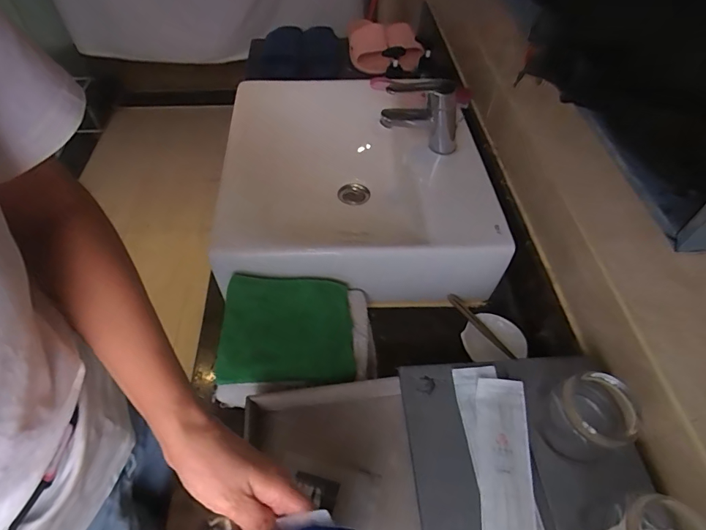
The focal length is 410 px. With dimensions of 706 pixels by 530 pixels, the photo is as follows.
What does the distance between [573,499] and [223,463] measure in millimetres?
333

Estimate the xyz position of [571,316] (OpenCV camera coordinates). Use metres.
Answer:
(0.296, 0.070, 0.565)

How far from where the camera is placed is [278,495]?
0.925 feet

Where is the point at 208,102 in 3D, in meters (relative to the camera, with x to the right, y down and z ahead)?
(-0.885, -0.991, 2.502)

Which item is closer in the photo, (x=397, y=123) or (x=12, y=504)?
(x=12, y=504)

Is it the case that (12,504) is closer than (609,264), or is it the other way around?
(12,504)

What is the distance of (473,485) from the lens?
0.40 m

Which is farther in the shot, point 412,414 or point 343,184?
point 343,184

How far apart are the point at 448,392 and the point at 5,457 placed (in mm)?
382

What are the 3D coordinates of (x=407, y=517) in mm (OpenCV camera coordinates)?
(56, 265, 432)

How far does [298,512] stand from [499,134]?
2.587 feet

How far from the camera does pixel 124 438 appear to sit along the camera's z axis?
0.37 m

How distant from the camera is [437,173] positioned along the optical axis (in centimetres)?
74.2

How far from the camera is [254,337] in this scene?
515 mm

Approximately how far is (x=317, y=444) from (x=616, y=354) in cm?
36.7

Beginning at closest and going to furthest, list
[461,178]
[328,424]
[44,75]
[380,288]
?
[44,75] < [328,424] < [380,288] < [461,178]

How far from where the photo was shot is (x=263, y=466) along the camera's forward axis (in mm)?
283

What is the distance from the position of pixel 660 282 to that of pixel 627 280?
1.89 inches

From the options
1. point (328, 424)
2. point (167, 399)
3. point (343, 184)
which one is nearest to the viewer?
point (167, 399)

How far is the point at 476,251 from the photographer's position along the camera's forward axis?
0.60 m

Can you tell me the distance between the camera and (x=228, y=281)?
23.48 inches

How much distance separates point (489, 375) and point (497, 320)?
0.21 metres

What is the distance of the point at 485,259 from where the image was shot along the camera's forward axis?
0.62m
